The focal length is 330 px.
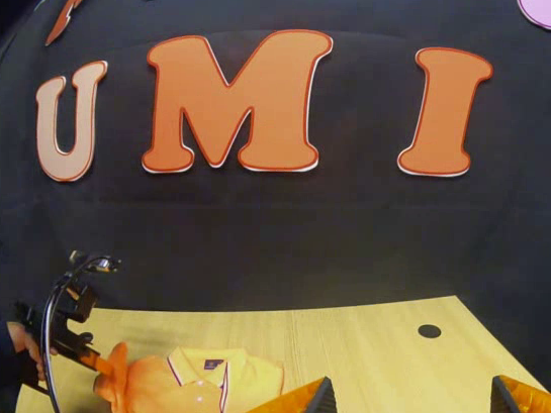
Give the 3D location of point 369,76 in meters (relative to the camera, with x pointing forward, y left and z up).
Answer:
(0.537, -0.149, 0.275)

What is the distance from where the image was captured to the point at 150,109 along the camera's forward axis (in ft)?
1.933

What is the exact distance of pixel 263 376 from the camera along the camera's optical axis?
499 millimetres

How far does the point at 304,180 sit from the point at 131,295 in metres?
0.546

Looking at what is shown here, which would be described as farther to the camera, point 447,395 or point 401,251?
point 401,251

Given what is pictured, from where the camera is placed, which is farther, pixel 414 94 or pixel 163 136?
pixel 163 136

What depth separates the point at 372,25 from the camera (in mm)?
504

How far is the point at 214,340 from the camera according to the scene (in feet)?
2.098

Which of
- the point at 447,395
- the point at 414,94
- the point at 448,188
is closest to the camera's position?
the point at 447,395

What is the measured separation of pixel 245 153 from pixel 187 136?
124 mm

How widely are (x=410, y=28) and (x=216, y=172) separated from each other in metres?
0.474

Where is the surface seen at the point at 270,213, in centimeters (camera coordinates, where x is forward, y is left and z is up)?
(64.5, 1.1, -1.5)

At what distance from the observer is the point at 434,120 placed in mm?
549

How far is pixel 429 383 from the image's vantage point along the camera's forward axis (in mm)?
432

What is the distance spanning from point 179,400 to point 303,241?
432mm

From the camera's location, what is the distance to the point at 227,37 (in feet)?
1.759

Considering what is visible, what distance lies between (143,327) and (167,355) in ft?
0.466

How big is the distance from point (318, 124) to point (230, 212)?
25.5 cm

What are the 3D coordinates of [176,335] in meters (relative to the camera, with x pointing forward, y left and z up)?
(0.661, 0.250, -0.306)

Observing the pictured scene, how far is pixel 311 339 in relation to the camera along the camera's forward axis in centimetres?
61.6

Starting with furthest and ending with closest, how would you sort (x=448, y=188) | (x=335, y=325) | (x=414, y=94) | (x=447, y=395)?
(x=335, y=325) > (x=448, y=188) > (x=414, y=94) > (x=447, y=395)

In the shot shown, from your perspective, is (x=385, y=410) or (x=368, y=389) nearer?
(x=385, y=410)

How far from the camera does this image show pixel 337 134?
58.0 centimetres
